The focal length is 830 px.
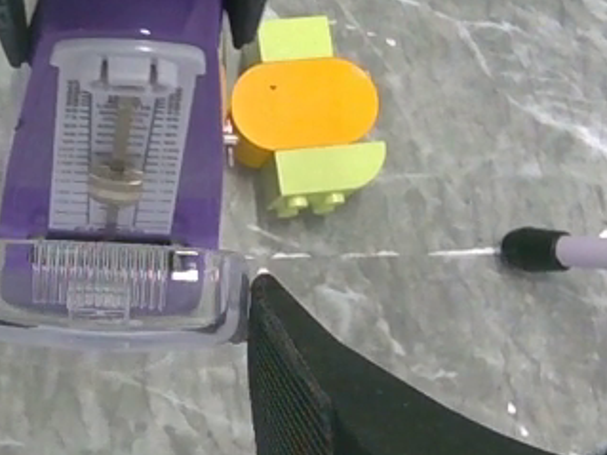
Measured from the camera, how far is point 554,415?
393 millimetres

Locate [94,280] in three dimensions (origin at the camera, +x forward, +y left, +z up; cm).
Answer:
(14.6, 3.8, -1.0)

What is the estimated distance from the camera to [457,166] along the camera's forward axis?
0.402 metres

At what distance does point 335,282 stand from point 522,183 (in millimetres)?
101

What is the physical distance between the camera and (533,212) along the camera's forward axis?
0.407m

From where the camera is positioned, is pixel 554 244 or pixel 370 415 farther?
pixel 554 244

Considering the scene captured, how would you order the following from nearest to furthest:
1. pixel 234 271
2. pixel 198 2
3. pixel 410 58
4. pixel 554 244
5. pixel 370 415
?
pixel 370 415 < pixel 234 271 < pixel 198 2 < pixel 554 244 < pixel 410 58

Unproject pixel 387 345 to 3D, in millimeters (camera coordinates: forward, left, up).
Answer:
(379, -35, -51)

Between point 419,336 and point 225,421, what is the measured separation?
3.70 inches

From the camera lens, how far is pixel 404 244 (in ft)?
1.275

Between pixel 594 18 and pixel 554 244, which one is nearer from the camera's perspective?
pixel 554 244

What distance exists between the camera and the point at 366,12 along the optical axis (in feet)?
1.326

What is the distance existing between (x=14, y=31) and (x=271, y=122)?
180 mm

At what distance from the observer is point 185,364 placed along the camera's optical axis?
0.355 m

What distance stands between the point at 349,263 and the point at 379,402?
11.33 inches

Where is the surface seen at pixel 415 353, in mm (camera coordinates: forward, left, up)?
(382, -47, -55)

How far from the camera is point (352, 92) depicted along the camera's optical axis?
36.0 cm

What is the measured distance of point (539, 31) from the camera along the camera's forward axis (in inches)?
16.70

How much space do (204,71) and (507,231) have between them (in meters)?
0.250

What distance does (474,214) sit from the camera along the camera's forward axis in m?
0.400

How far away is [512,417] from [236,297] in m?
0.265

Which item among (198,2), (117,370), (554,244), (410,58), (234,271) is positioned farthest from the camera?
(410,58)

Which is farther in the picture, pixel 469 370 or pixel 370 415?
pixel 469 370
